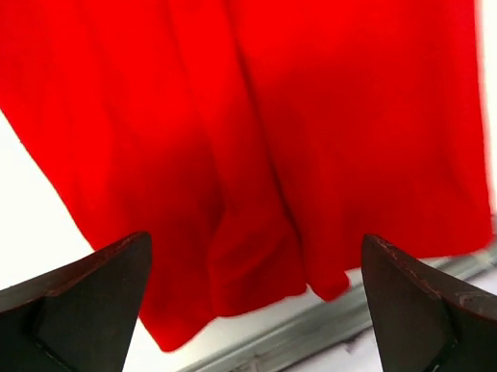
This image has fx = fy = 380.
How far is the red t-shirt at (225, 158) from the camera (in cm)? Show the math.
Physical size ≈ 22.1 cm
Opposite edges: (34, 158), (484, 158)
Size in the image = 484 - 34 = 450 px
Distance from the camera = focal length × physical size / size in the image = 380 × 22.1 / 450 = 18.7 cm
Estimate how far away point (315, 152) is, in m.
0.183
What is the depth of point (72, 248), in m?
0.192
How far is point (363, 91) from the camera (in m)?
0.177
